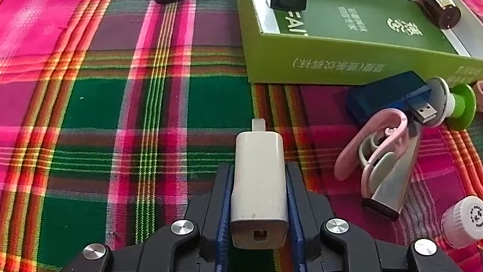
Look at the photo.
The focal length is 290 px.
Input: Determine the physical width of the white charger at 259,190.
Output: 0.019 m.
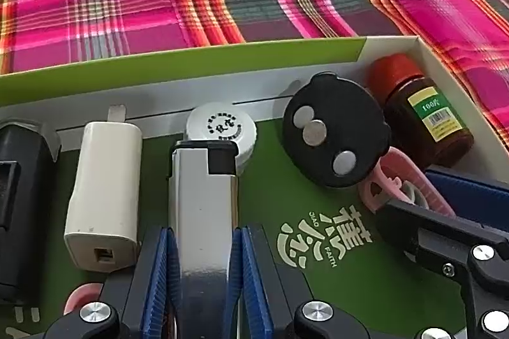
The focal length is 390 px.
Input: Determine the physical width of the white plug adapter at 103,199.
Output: 0.019 m.
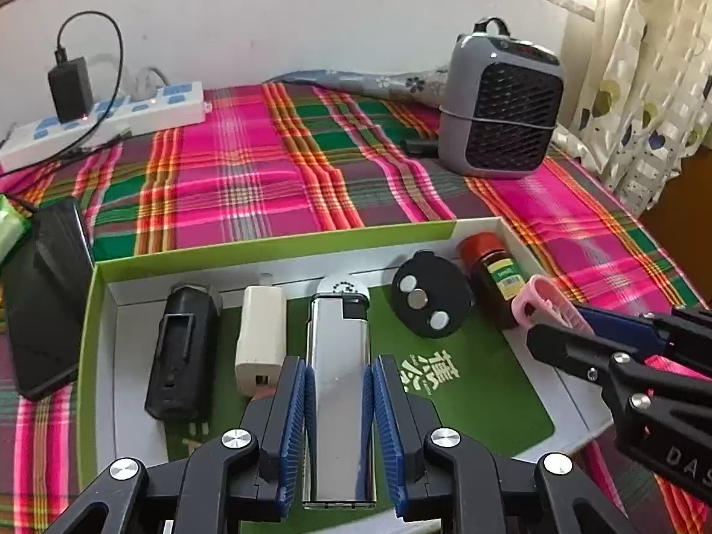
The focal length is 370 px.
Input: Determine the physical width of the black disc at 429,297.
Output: 0.046 m.
